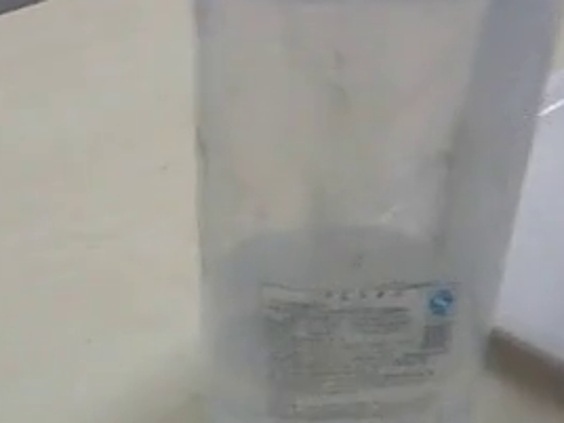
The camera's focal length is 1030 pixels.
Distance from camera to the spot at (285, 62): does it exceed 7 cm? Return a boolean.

True

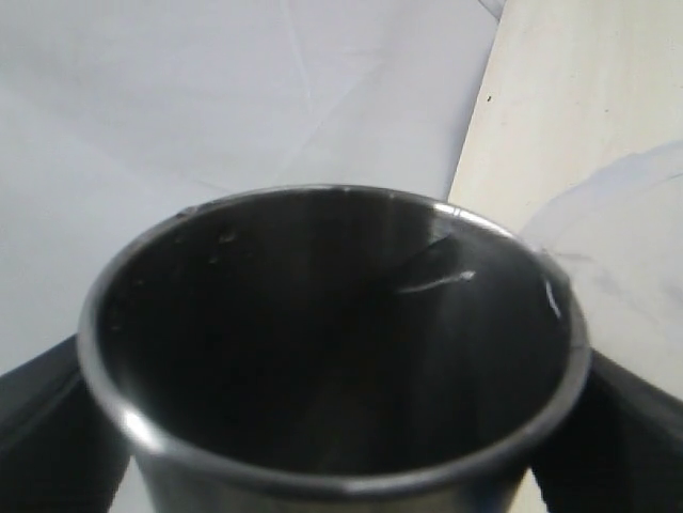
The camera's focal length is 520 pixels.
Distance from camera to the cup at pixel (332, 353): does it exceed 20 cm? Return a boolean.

False

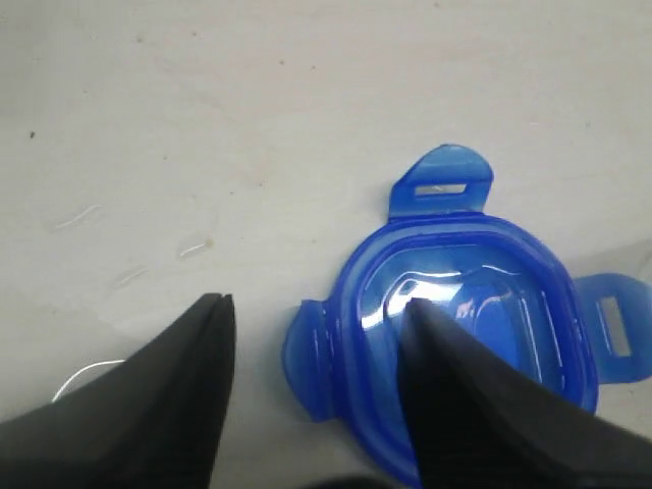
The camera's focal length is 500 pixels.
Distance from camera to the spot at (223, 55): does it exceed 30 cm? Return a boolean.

False

